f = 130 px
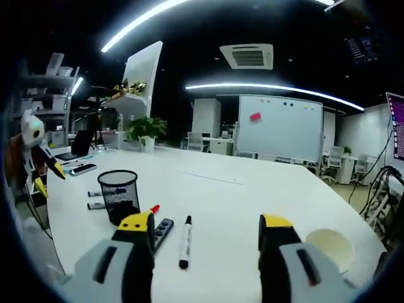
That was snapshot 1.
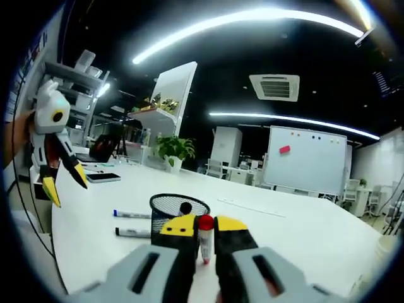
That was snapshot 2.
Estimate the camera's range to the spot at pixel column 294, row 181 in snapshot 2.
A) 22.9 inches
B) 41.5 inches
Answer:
B
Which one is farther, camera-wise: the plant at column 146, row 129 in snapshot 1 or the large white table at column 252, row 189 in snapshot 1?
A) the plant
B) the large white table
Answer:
A
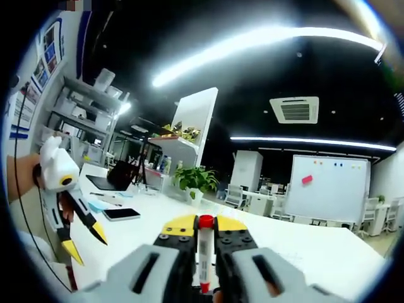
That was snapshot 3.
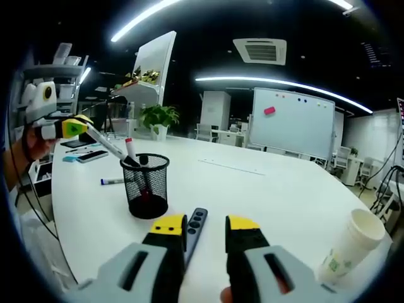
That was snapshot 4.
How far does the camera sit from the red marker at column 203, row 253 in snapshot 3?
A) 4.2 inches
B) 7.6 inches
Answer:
A
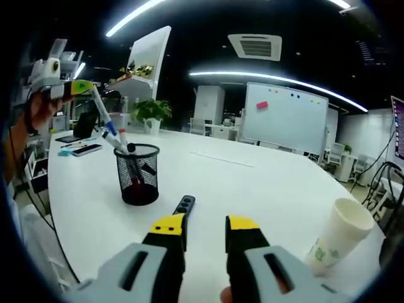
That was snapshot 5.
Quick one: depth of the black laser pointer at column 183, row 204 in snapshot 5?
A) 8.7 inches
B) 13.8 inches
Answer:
A
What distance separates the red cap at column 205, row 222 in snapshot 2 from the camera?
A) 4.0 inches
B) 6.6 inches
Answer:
A
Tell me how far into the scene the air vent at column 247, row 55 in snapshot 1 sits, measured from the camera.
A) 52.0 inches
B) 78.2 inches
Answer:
B
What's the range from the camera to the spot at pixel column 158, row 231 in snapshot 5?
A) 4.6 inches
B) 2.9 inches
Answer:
B
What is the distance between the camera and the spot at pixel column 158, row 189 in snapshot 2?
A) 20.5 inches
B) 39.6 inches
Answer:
A
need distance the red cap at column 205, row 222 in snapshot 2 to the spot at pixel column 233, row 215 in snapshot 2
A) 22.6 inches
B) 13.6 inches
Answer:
B
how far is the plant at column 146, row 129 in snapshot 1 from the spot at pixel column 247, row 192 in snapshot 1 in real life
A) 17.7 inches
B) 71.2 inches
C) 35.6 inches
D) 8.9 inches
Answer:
C
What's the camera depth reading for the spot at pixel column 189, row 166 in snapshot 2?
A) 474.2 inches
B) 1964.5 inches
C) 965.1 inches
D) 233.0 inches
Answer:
D
